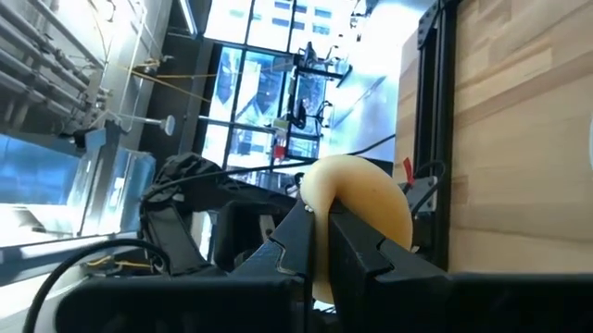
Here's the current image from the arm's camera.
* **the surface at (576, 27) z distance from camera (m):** 0.27
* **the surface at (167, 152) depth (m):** 3.76
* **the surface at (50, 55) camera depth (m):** 2.32
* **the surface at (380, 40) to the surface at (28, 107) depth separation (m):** 0.88
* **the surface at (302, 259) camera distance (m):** 0.06
